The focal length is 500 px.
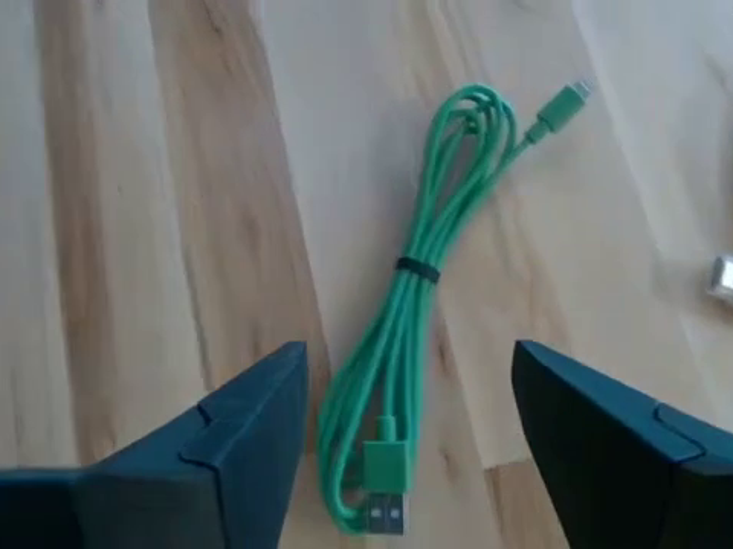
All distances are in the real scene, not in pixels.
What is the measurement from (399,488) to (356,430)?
2.3cm

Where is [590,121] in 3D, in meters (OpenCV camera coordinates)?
(0.095, -0.065, 0.208)

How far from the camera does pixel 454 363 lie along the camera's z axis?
0.594 feet

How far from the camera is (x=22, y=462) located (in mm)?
165

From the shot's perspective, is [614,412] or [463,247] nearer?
[614,412]

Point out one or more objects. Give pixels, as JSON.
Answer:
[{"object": "green USB cable", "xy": [411, 327]}]

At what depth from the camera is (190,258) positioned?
184 millimetres

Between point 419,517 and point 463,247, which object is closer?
point 419,517

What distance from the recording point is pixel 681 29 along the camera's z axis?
0.725 feet

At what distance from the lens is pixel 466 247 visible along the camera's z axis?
7.55 inches

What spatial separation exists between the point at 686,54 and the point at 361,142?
15.4 centimetres

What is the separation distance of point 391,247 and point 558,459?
0.115 metres

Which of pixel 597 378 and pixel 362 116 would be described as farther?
pixel 362 116

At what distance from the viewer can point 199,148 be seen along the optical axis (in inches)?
7.64

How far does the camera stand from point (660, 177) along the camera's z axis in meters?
0.203

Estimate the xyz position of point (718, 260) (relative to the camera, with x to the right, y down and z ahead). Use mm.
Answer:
(134, -6, 185)

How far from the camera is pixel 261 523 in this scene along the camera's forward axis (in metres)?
0.074

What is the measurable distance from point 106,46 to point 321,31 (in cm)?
8.8
